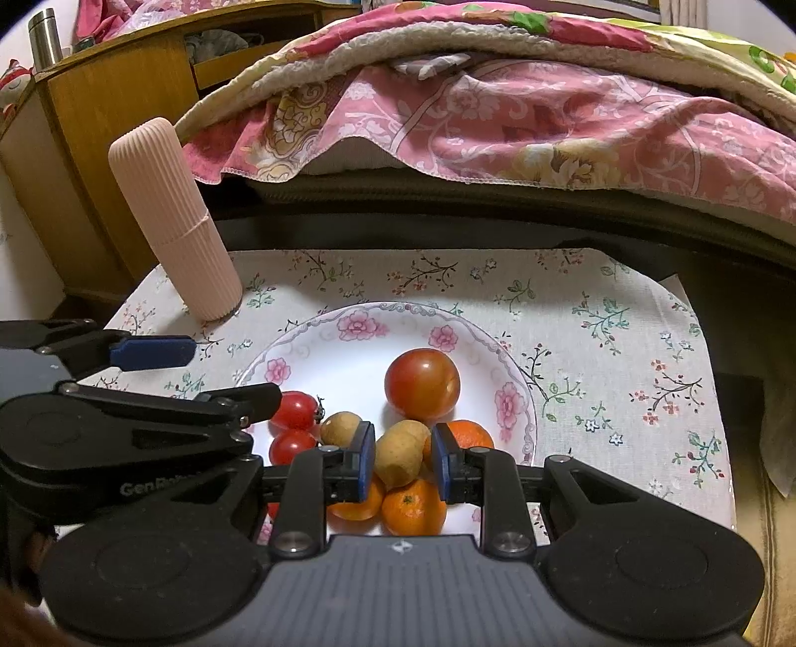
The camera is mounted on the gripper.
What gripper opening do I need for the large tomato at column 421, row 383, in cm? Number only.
4.2
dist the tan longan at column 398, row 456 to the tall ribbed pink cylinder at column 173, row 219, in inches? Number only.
9.1
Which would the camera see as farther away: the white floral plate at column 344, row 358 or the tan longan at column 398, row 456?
white floral plate
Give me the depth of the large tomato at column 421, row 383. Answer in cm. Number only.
19.1
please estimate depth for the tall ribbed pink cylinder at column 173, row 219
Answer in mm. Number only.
228
